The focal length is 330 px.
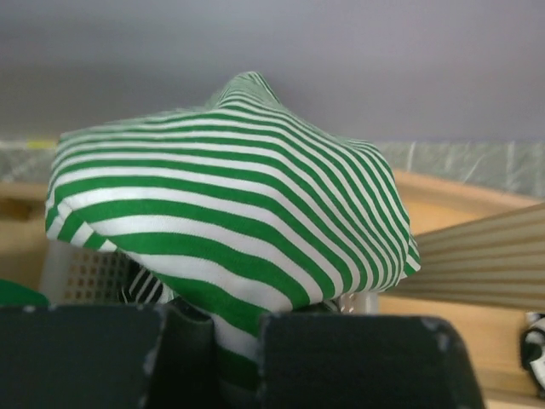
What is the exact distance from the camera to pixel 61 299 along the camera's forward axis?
10.10 inches

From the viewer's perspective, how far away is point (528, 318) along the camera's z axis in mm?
392

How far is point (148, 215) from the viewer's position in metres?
0.079

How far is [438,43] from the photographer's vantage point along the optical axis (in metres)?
0.272

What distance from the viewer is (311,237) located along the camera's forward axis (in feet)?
0.311

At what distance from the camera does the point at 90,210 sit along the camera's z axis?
8.0 cm

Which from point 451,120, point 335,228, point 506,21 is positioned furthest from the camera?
point 451,120

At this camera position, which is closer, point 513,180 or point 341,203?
point 341,203

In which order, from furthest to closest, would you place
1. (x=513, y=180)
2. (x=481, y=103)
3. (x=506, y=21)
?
1. (x=513, y=180)
2. (x=481, y=103)
3. (x=506, y=21)

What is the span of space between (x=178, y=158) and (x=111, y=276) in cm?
27.2

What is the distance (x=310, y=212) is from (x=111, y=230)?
0.175 feet

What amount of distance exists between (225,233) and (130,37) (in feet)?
0.760

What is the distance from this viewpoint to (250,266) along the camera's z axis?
8.2 cm

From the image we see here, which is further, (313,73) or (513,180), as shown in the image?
(513,180)

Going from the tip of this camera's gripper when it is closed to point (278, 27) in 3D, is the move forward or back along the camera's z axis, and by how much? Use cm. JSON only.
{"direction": "forward", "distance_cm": 9.5}

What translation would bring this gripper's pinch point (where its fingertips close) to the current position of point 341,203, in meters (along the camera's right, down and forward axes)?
(0.030, -0.019, -0.037)

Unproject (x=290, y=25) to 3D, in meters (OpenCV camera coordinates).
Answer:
(0.014, -0.133, 0.244)

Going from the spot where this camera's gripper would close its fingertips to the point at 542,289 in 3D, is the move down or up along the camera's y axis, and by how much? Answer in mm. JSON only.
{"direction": "down", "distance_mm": 19}

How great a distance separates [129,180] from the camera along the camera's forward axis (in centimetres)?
8.1

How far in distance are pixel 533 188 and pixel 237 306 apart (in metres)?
0.527

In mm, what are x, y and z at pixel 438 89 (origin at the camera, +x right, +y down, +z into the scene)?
(170, -119, 336)

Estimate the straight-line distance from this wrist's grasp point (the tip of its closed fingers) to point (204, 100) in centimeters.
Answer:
22.8

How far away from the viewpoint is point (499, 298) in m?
0.167

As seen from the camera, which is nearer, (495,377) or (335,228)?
(335,228)

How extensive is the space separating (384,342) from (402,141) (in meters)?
0.454

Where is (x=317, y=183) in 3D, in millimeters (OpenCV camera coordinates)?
(14, -7, 105)

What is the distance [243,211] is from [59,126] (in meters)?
0.361
